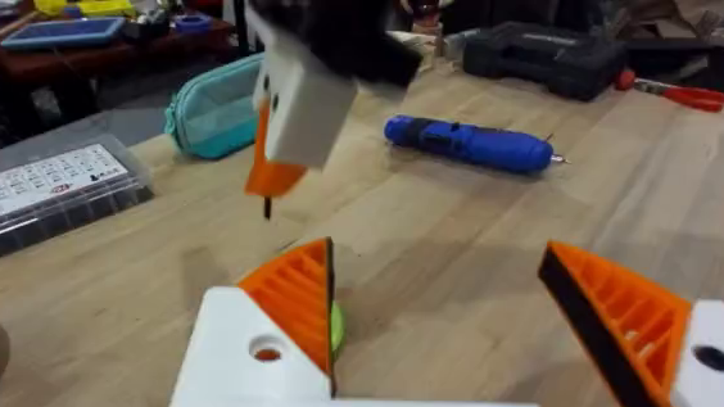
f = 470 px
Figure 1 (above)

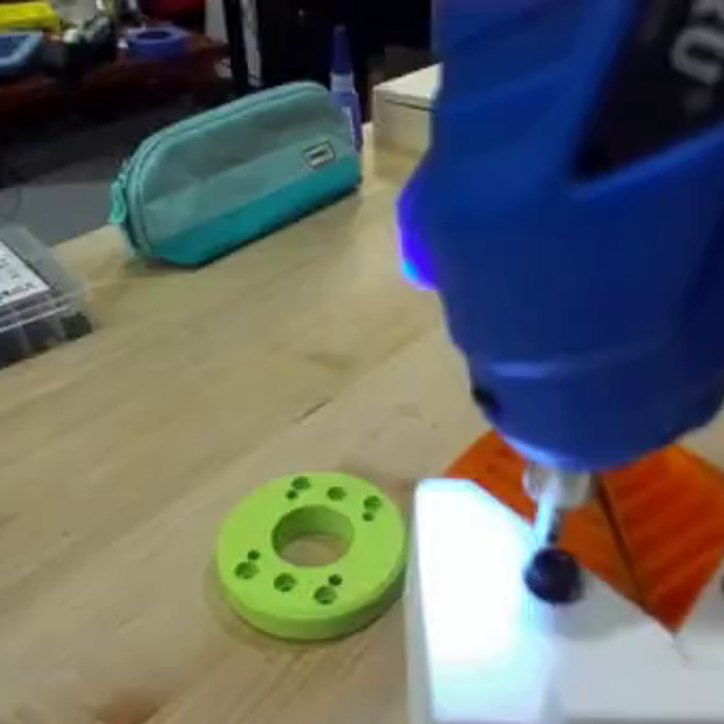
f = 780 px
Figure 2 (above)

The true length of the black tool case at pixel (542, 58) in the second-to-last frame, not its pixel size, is 26 centimeters.
